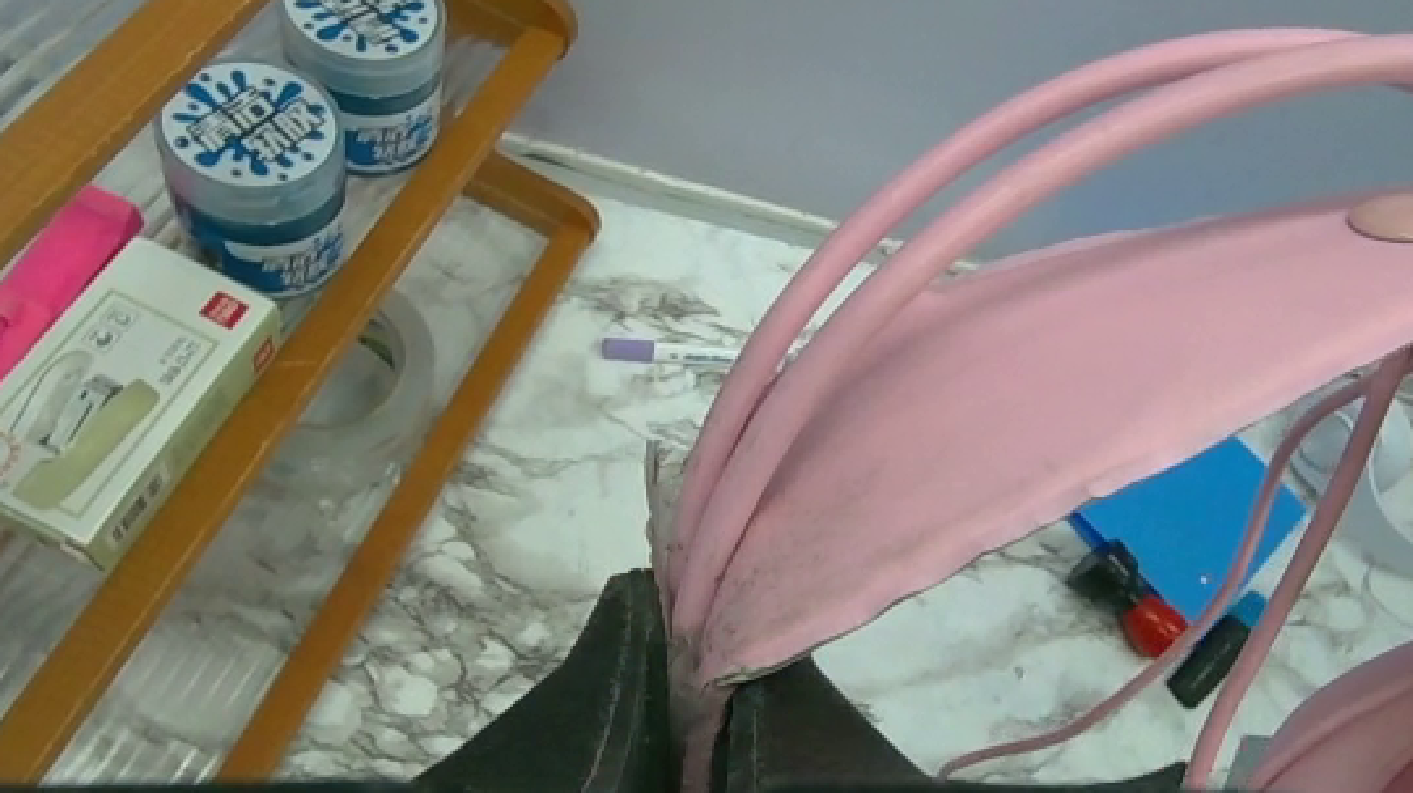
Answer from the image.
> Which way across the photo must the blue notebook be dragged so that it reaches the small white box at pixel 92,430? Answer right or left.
Left
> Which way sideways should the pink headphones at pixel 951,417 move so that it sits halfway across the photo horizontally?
Left
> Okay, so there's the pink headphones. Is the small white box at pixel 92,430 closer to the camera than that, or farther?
Farther
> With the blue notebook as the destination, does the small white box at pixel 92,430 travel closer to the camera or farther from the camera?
Farther
